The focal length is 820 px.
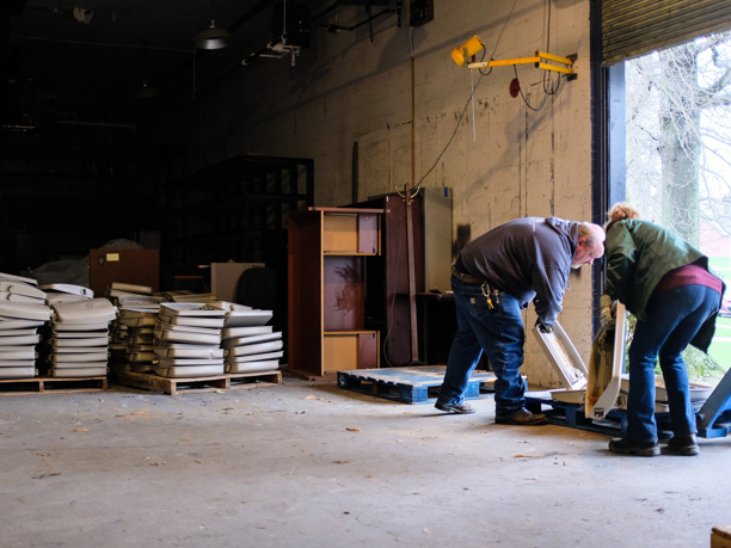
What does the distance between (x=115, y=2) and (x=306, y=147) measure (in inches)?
142

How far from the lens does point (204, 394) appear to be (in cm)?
726

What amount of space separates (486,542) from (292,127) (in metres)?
10.6

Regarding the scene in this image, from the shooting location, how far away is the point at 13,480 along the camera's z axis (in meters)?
4.15

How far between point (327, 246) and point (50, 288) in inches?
113

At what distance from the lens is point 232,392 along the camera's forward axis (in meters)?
7.43

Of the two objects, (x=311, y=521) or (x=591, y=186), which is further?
(x=591, y=186)

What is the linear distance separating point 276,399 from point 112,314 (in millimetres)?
1894

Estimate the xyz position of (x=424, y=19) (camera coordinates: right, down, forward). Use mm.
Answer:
(680, -2928, 9436)

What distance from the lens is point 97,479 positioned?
417 cm

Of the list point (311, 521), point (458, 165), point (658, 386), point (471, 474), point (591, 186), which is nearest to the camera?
point (311, 521)

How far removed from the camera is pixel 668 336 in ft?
15.4

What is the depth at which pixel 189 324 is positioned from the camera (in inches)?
291

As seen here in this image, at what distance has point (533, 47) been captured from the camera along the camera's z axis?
787 centimetres

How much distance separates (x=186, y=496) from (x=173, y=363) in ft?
11.9

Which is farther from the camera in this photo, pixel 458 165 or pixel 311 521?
pixel 458 165

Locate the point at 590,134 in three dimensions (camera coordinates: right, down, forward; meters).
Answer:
(1.97, -1.23, 7.22)

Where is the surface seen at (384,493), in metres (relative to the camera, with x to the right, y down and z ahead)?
(0.09, 1.05, 3.90)

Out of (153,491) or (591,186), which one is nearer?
(153,491)

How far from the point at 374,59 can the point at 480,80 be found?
2451mm

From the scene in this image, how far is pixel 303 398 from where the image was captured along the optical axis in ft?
23.2

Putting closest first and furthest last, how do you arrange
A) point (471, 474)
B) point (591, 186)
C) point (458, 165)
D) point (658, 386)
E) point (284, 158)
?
point (471, 474), point (658, 386), point (591, 186), point (458, 165), point (284, 158)

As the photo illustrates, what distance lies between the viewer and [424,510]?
3.62m
